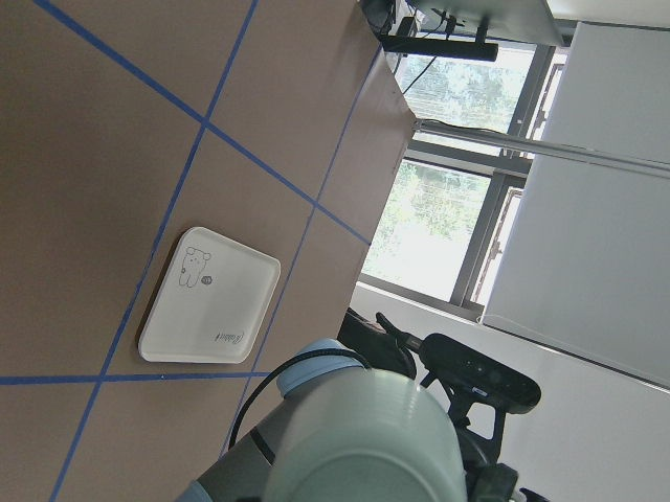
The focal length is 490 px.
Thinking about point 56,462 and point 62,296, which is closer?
point 62,296

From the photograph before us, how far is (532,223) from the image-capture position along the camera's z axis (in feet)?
7.996

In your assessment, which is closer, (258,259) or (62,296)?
(62,296)

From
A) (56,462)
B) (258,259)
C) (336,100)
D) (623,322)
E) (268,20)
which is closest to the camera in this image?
(56,462)

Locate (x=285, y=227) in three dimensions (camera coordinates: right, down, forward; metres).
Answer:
(-0.102, -0.053, 0.999)

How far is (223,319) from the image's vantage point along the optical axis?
2.957ft

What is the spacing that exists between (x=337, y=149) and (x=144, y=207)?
53.1 cm

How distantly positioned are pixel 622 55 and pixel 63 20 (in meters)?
2.747

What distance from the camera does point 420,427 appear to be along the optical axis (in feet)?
0.749

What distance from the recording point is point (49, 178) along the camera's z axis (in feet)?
1.776

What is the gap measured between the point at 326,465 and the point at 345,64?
3.092 feet

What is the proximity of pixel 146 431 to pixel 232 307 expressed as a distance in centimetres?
25.3

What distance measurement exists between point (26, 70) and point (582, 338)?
2.366 m

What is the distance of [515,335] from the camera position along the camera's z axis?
238.4 cm

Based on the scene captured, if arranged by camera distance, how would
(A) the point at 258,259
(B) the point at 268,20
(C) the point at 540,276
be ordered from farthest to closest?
(C) the point at 540,276 → (A) the point at 258,259 → (B) the point at 268,20

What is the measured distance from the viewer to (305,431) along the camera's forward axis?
0.229m

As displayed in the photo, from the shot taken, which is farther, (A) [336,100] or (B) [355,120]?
(B) [355,120]

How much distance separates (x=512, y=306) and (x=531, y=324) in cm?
12.0

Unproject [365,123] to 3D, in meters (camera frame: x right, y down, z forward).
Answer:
(0.075, -0.313, 1.176)

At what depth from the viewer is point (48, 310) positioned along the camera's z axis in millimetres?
587

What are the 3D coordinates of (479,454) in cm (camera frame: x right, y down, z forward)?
(9.8, 13.7, 32.9)

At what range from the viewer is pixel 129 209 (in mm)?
648

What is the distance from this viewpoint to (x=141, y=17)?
58.1cm
